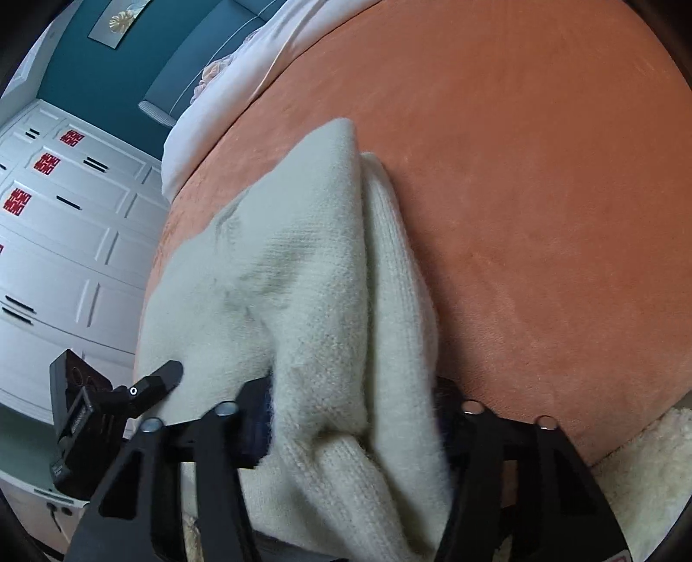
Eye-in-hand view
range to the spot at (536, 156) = 4.4 in.
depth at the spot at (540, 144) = 4.4 in.
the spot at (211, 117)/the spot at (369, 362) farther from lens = The spot at (211, 117).
